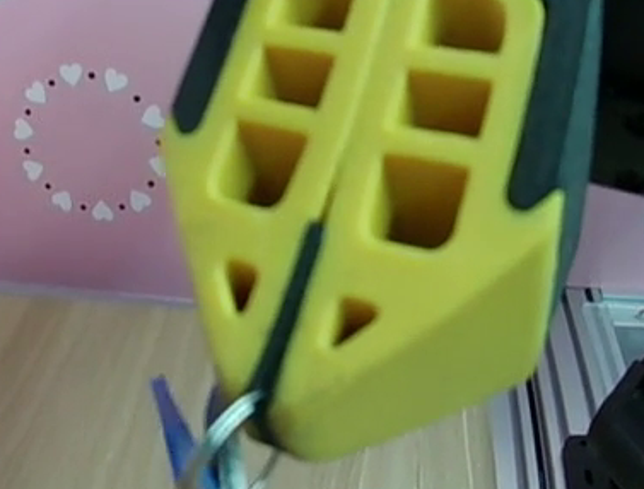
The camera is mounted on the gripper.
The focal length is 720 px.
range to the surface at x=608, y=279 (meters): 0.705
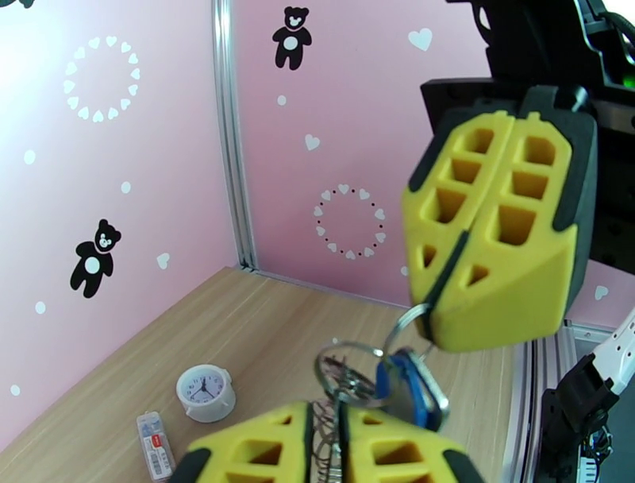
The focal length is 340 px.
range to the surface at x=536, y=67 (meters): 0.085
